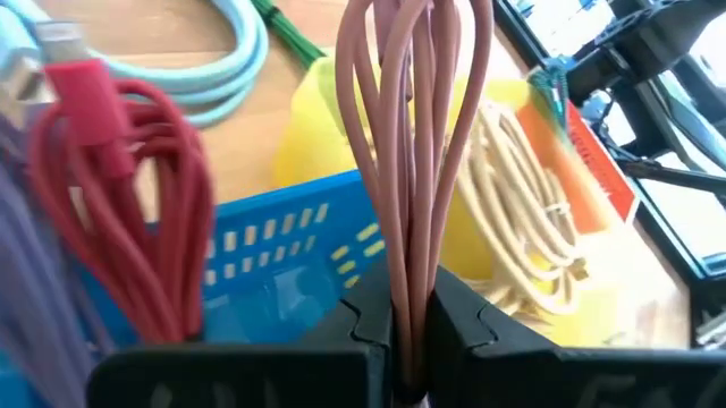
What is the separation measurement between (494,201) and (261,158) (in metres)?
0.13

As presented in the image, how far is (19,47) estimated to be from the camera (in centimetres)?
13.9

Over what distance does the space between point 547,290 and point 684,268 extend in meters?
0.48

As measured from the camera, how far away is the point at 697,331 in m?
0.48

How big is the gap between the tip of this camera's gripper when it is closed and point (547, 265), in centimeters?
16.7

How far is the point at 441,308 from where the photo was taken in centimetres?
7.2

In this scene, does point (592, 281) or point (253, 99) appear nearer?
point (253, 99)

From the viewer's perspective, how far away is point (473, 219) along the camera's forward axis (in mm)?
201

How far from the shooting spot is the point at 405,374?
0.08 m

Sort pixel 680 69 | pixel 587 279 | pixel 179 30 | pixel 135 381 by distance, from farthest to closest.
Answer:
1. pixel 680 69
2. pixel 587 279
3. pixel 179 30
4. pixel 135 381

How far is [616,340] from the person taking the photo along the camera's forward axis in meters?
0.35

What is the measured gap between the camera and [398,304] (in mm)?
77

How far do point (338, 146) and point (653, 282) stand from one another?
1.734 feet

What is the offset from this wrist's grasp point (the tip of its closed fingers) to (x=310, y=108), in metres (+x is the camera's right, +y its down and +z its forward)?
(-0.034, -0.062, 0.049)

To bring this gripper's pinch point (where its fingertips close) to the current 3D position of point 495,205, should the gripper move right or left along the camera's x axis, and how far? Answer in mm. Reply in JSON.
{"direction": "right", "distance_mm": 62}

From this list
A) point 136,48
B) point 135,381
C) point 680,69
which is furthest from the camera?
point 680,69

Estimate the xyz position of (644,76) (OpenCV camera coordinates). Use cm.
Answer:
(39.4, -18.6, 51.3)

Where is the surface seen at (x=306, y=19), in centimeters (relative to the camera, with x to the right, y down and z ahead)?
(-4.8, -15.1, 29.3)

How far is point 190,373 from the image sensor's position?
0.117ft

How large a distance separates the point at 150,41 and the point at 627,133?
2.885 ft

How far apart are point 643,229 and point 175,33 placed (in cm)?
65.4

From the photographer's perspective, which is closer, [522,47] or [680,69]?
[522,47]

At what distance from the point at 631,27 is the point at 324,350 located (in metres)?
0.63

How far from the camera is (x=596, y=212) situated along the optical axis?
0.31m

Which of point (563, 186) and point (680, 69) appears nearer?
point (563, 186)

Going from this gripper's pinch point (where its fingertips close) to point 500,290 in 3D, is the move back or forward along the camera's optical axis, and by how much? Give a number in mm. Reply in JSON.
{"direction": "forward", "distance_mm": 95}

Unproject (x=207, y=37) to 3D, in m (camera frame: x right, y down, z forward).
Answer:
(-0.098, -0.104, 0.223)
